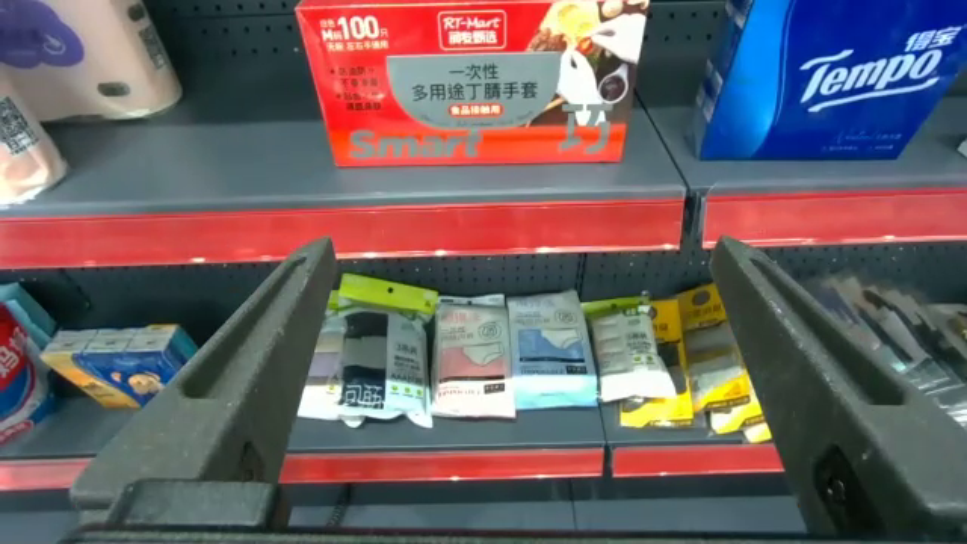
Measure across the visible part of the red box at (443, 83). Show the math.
Actual size: about 23.7 cm
Edge pixels: (315, 83), (632, 83)
Size in pixels = 632 - 315 = 317 px
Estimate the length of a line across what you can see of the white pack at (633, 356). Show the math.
Actual size: about 9.5 cm
Edge pixels: (598, 365), (655, 351)
Size in pixels = sqrt((655 - 598)^2 + (365 - 351)^2) = 59 px
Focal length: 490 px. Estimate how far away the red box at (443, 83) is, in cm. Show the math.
Depth = focal length * actual size / size in pixels = 490 * 23.7 / 317 = 36.6 cm
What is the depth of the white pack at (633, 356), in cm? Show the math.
Depth = focal length * actual size / size in pixels = 490 * 9.5 / 59 = 78.9 cm
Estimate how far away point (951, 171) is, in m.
0.390
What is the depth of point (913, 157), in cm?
40.6
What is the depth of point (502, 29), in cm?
34.0
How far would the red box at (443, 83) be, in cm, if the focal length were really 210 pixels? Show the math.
Depth = focal length * actual size / size in pixels = 210 * 23.7 / 317 = 15.7 cm
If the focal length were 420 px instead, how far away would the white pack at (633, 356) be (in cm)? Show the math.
Depth = focal length * actual size / size in pixels = 420 * 9.5 / 59 = 67.6 cm
